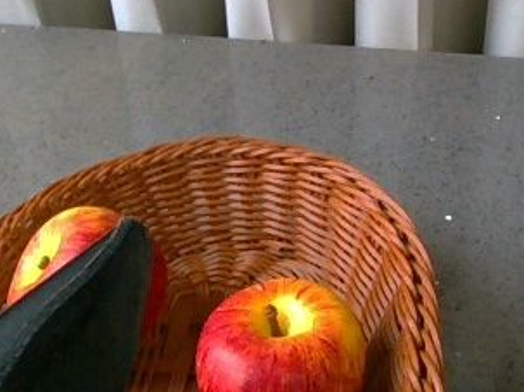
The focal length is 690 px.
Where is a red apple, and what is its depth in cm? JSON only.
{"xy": [282, 344], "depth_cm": 27.9}
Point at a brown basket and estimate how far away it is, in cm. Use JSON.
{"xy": [241, 211], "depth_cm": 43.0}
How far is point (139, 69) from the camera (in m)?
0.656
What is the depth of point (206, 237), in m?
0.430
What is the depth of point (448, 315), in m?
0.406
